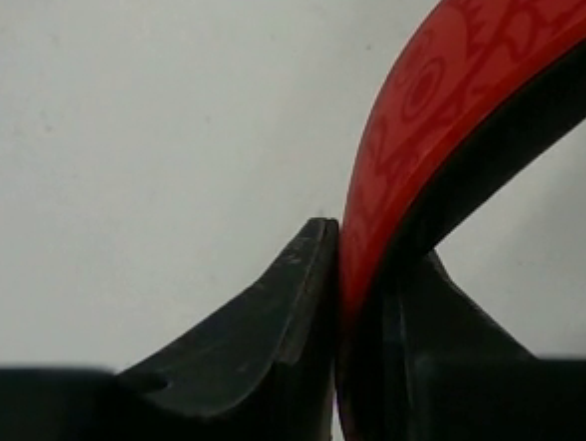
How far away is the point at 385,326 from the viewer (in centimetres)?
9.4

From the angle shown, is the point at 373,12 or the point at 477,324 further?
the point at 373,12

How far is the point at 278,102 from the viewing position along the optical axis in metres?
0.303

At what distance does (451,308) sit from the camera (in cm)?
9.7

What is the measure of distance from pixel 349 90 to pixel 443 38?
7.39 inches

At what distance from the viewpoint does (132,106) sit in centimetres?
33.7

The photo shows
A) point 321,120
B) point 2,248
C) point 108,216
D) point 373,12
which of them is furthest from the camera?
point 2,248

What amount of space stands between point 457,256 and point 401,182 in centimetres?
19.2

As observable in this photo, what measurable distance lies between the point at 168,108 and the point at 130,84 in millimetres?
21

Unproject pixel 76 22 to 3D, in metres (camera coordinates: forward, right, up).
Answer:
(0.340, -0.092, 0.085)

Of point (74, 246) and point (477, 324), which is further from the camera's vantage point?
point (74, 246)

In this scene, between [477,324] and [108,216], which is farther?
[108,216]

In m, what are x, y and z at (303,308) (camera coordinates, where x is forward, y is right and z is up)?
(0.100, 0.002, -0.011)

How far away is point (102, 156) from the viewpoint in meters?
0.350

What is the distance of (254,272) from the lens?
328 mm

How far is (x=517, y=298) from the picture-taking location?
277 mm

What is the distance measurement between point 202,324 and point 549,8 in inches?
2.18

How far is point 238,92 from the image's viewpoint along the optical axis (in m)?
0.311

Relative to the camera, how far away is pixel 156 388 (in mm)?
74

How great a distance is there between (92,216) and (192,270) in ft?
0.180

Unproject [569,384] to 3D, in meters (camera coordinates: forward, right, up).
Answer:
(0.034, 0.012, -0.007)

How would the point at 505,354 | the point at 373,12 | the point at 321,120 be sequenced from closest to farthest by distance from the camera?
the point at 505,354
the point at 373,12
the point at 321,120

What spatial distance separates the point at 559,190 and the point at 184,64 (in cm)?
15.7
